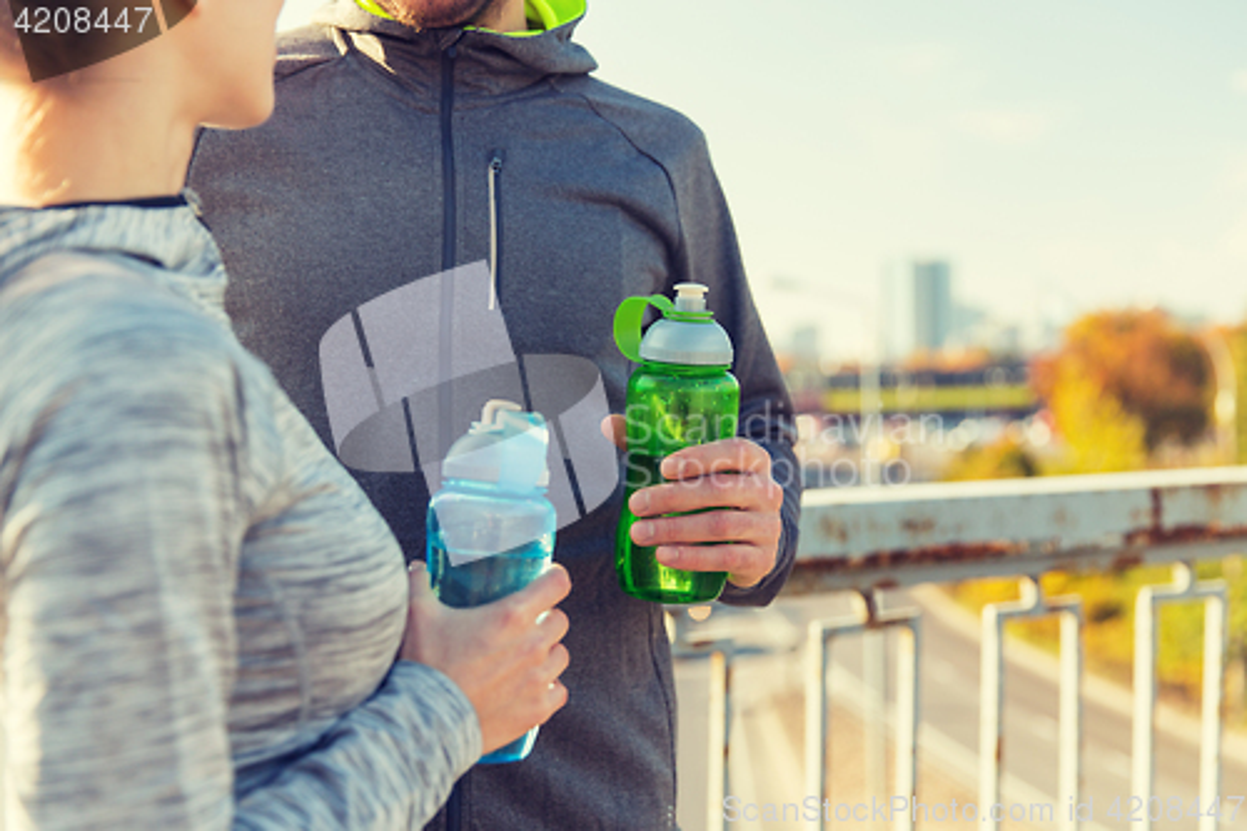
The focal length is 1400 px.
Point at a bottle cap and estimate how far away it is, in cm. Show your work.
Location: (674, 330)
Opposite edges: (617, 320), (729, 340)
Apparent size = sqrt((729 - 617)**2 + (340 - 320)**2) = 114 px
Actual size ~ 8.3 cm
Depth = focal length * actual size / apparent size = 1400 * 8.3 / 114 = 101.9 cm
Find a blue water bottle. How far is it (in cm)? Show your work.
Location: (492, 520)
Opposite edges: (482, 762), (497, 403)
Apparent size = sqrt((497 - 482)**2 + (762 - 403)**2) = 359 px
Actual size ~ 23.5 cm
Depth = focal length * actual size / apparent size = 1400 * 23.5 / 359 = 91.6 cm
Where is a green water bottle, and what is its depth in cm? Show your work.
Location: (672, 422)
Opposite edges: (659, 602), (682, 283)
Apparent size = sqrt((682 - 659)**2 + (602 - 283)**2) = 320 px
Actual size ~ 24.1 cm
Depth = focal length * actual size / apparent size = 1400 * 24.1 / 320 = 105.4 cm
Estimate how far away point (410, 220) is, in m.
1.106
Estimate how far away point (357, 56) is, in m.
1.149
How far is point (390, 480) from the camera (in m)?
1.098
